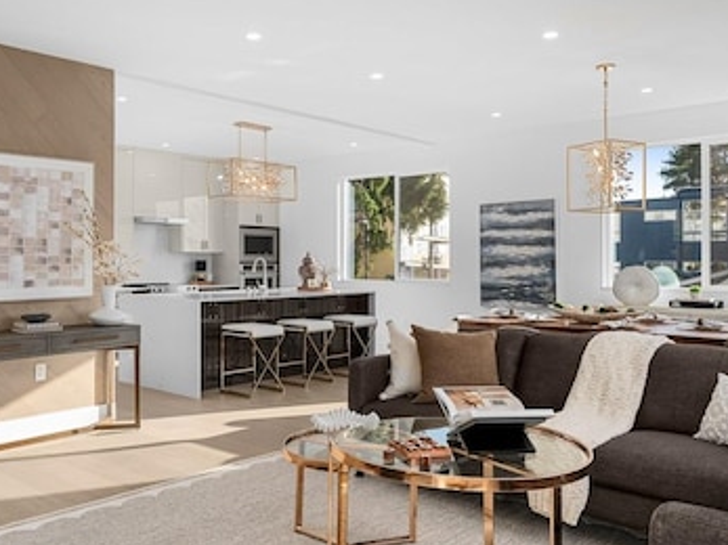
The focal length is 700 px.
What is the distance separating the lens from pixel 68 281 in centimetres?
498

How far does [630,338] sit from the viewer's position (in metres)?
3.89

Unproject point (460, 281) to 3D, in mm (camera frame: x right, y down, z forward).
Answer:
(1157, 109, 8818)

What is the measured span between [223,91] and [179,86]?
0.40 metres

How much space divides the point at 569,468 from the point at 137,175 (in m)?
7.31

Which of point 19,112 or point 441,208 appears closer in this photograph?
point 19,112

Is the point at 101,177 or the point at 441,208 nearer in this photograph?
the point at 101,177

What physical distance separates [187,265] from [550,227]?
4.85m

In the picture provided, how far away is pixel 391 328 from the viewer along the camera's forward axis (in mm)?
4559

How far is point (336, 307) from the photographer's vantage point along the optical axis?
8025 mm

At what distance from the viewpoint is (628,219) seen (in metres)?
7.67

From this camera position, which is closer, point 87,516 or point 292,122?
point 87,516

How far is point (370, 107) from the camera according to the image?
6921 mm

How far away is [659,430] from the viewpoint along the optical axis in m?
3.56

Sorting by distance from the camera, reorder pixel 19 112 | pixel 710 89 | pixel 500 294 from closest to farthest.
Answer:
pixel 19 112 < pixel 710 89 < pixel 500 294

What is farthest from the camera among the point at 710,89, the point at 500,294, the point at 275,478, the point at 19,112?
the point at 500,294

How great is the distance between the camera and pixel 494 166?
8441 mm

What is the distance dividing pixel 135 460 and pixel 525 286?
5152mm

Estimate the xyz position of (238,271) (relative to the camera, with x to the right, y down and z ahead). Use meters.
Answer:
(-1.80, -0.02, 9.80)

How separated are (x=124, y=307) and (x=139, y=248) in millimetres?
2258

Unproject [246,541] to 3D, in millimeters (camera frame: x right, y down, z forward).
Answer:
(-520, 1174, 3061)

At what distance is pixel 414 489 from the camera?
117 inches

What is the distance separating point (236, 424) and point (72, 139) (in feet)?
8.08
